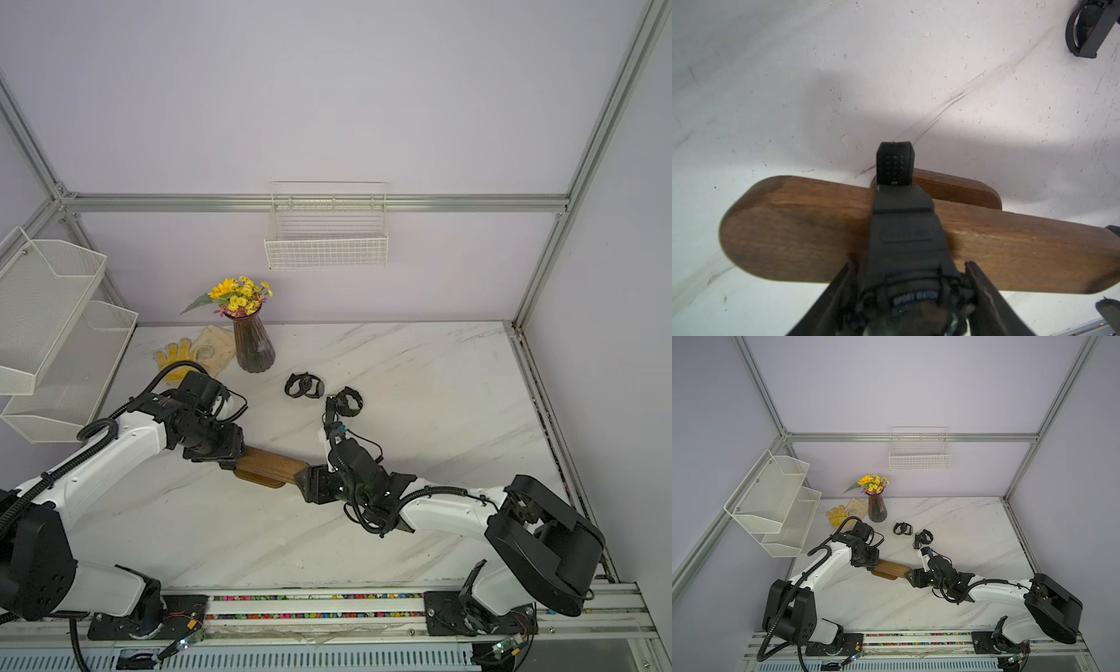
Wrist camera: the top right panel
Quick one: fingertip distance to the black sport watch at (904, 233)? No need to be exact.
0.03 meters.
